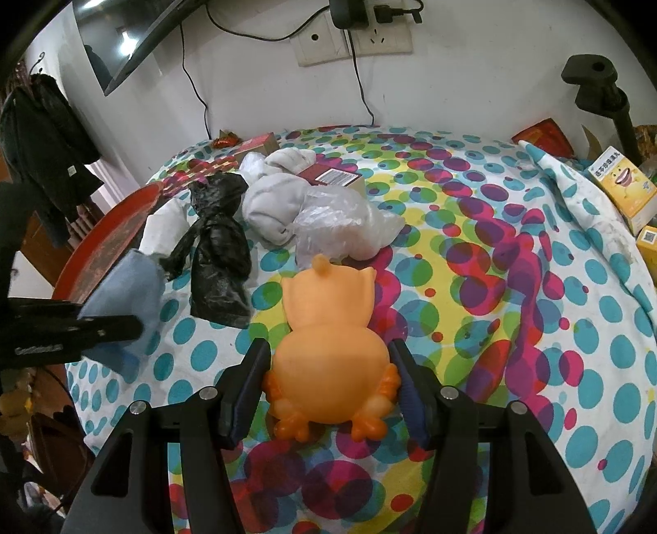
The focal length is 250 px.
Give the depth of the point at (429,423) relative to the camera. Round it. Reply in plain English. Somewhere near 6 cm.
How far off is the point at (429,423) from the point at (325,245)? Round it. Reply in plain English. Around 11 cm.
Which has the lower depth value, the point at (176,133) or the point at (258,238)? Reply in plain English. The closer one is the point at (258,238).
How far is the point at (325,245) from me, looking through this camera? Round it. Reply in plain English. It's roughly 15 cm from the lens.
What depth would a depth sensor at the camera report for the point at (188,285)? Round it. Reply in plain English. It's about 21 cm away.
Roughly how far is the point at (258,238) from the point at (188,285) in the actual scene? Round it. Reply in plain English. That's roughly 8 cm.
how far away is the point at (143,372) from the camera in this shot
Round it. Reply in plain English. 16 cm.
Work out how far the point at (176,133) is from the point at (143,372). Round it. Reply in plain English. They're about 63 cm apart.
